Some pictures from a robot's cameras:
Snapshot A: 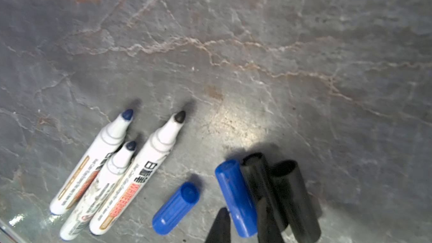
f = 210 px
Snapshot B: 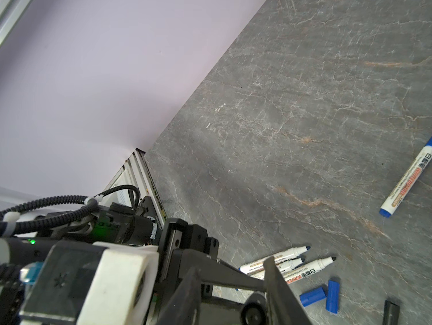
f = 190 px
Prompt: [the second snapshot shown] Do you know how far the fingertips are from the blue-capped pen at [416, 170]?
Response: Close to 28.9 cm.

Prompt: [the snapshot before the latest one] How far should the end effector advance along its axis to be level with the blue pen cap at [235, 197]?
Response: Roughly 1.1 cm ahead of the tips.

